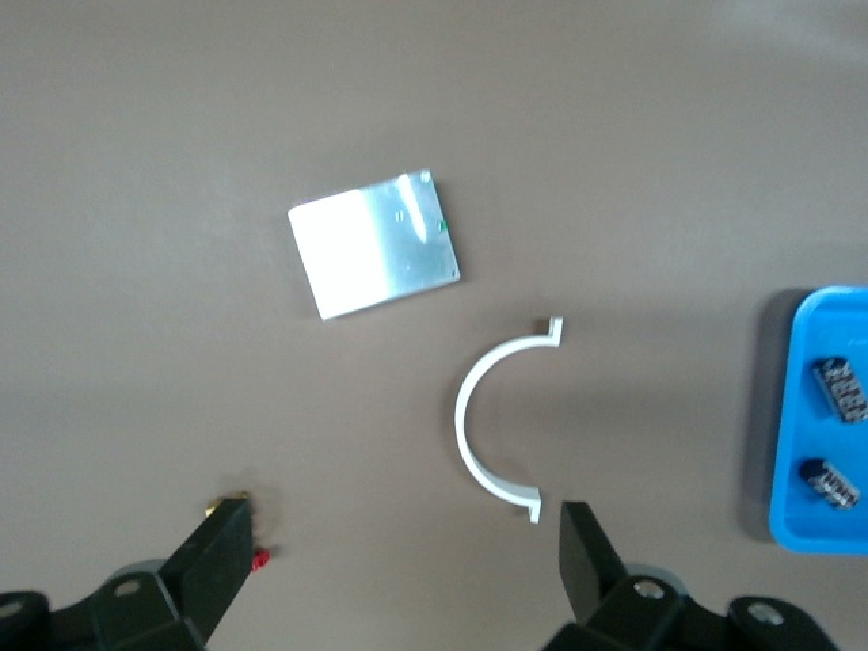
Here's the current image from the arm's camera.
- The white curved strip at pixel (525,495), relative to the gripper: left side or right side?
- Right.
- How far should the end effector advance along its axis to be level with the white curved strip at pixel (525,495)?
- 34.0 cm.
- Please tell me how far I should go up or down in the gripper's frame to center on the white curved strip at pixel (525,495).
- Down by 12.9 cm.
